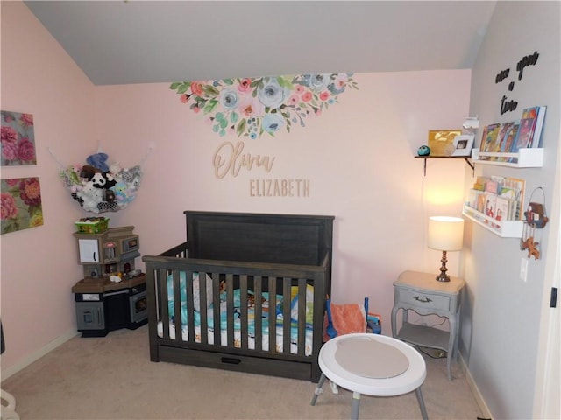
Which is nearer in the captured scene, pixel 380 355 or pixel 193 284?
pixel 380 355

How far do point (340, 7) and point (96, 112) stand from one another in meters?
2.24

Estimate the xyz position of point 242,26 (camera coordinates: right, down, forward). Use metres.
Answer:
(-0.25, -1.21, 2.55)

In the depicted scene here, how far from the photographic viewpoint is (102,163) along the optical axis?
3199mm

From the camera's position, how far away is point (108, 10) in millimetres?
2539

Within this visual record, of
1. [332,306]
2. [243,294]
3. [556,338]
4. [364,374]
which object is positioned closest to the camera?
[556,338]

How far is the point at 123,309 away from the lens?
10.3 ft

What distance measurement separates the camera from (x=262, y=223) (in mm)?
3150

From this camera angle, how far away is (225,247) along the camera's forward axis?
3236 mm

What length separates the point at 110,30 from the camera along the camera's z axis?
271cm

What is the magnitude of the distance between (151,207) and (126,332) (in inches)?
41.4

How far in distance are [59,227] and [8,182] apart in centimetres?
60

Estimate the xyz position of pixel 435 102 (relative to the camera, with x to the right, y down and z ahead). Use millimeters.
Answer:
(1115, -774, 2785)

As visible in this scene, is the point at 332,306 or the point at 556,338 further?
the point at 332,306

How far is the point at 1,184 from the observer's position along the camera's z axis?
95.5 inches

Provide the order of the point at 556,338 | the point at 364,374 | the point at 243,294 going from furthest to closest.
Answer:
the point at 243,294 > the point at 364,374 > the point at 556,338

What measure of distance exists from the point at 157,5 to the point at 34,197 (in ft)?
5.09

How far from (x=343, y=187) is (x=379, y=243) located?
52 centimetres

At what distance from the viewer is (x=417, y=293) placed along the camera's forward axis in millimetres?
2607

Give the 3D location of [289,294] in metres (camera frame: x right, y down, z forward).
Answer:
(0.06, 0.54, 2.46)

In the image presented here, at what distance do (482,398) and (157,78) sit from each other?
319 cm

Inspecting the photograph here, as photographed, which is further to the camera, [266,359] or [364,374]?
[266,359]

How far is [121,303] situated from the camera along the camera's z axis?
3.14 m
